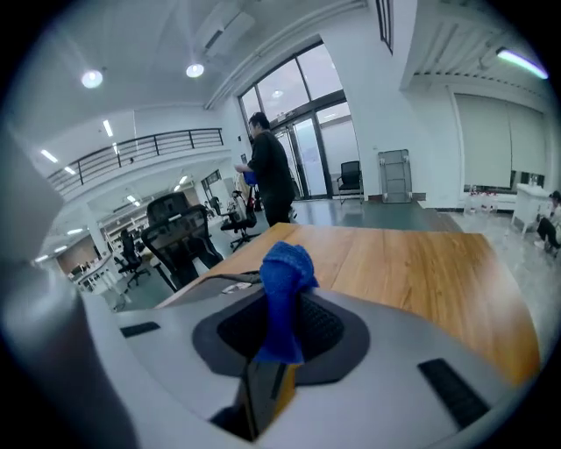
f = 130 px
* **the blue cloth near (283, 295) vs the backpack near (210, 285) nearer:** blue cloth
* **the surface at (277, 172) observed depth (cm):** 111.3
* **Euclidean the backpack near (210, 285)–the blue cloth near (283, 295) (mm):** 304
